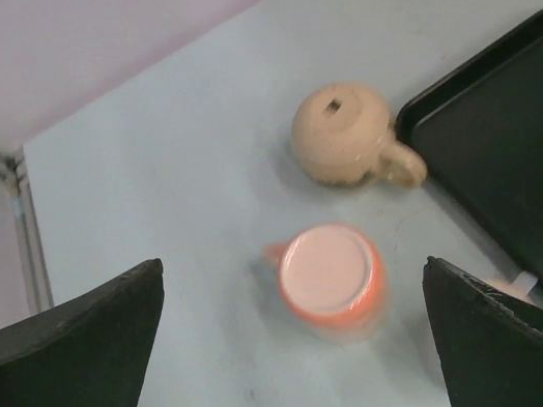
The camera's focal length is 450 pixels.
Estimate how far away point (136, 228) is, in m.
0.515
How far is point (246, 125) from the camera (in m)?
0.535
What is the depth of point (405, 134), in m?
0.462
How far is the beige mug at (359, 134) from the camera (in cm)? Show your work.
Real size ~ 9.1 cm
Edges: (358, 183), (361, 84)
Size in the image = sqrt((361 - 358)**2 + (183 - 84)**2) = 99 px
Distance from the camera = focal length * real size / size in the image = 450 * 9.1 / 99 = 41.4 cm
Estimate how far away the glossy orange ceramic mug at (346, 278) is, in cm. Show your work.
Real size ~ 7.9 cm
Edges: (286, 305), (382, 263)
Size in the image = sqrt((382 - 286)**2 + (305 - 263)**2) = 105 px
Distance from the camera = focal length * real size / size in the image = 450 * 7.9 / 105 = 33.9 cm
